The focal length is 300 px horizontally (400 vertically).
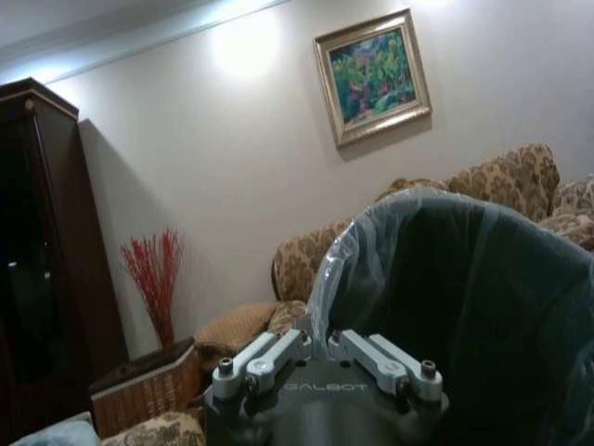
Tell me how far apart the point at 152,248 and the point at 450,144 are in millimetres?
2334

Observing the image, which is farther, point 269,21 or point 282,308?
point 269,21

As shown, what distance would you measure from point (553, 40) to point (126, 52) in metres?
3.404

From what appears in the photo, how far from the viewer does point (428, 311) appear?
321 mm

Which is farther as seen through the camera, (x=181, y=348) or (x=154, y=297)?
(x=154, y=297)

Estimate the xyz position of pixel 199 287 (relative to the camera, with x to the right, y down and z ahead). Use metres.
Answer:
(-0.744, 0.338, 2.206)

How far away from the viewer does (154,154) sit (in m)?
2.239

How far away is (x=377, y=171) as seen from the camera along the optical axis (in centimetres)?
234.6

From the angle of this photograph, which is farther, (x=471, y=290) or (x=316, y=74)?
(x=316, y=74)

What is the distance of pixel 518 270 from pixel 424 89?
2.398 meters

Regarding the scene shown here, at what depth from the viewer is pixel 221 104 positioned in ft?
7.511

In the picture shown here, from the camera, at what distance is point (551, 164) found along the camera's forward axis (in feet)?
6.805

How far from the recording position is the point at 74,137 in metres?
2.112

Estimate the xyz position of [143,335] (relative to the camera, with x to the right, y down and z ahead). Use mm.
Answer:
(-1133, 593, 2163)

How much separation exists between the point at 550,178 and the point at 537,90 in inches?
29.52

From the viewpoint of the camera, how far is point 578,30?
2498 mm

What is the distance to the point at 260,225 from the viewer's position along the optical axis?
2264mm

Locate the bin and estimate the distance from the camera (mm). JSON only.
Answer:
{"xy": [455, 297], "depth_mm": 309}
